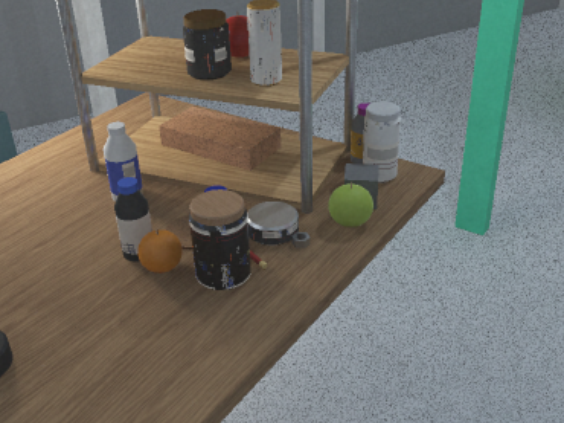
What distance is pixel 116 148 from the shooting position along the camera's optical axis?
113.6 centimetres

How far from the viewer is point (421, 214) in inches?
104.26

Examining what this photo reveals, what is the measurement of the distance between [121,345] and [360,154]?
59.5 cm

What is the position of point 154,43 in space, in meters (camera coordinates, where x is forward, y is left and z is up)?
(1.329, 0.256, 0.338)

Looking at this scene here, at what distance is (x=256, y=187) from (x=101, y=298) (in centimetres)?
35.9

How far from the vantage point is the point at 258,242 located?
1067 mm

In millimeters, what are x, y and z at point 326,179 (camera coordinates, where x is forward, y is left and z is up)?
(1231, -81, 59)

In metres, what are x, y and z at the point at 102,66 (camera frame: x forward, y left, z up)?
(1.230, 0.335, 0.271)

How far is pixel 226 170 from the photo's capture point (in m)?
1.252

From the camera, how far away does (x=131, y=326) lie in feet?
3.012

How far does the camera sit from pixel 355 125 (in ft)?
4.076

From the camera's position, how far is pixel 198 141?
1.283 meters

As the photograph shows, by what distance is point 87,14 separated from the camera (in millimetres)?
2658

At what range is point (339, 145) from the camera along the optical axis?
1.320m
